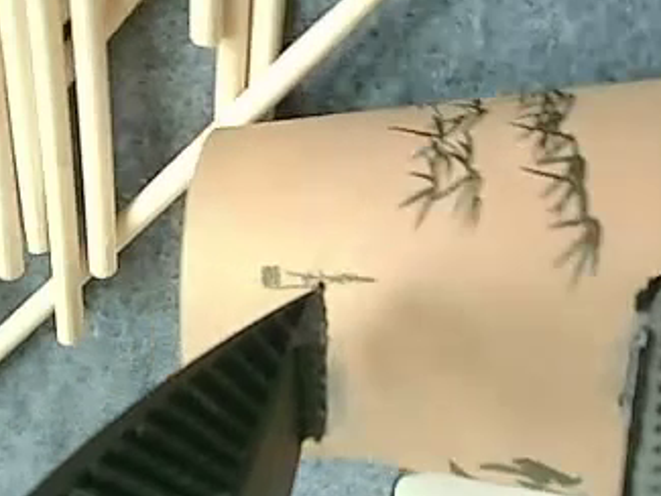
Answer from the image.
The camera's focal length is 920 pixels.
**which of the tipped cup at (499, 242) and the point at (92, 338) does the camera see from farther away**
the point at (92, 338)

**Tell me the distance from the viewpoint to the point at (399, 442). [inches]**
~5.9 in

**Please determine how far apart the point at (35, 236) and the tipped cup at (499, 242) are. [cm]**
~9.7 cm

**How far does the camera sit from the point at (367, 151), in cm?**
~14.8 cm

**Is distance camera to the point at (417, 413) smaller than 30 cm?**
yes

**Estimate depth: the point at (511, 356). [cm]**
~13.8 cm

